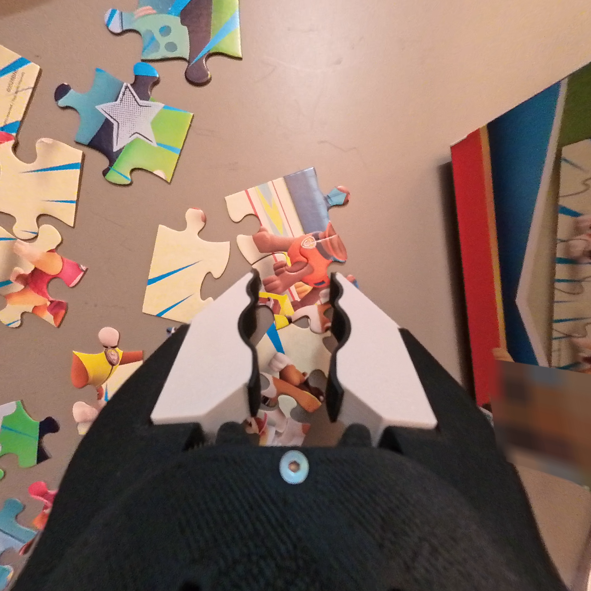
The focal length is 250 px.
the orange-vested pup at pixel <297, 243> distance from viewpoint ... 15.8 cm.
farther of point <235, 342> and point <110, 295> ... Point <110, 295>.
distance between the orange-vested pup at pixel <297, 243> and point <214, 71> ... 11.0 cm.
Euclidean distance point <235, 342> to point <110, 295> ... 12.2 cm.
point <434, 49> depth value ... 14.8 cm.
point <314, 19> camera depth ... 14.4 cm.
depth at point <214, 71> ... 14.5 cm.
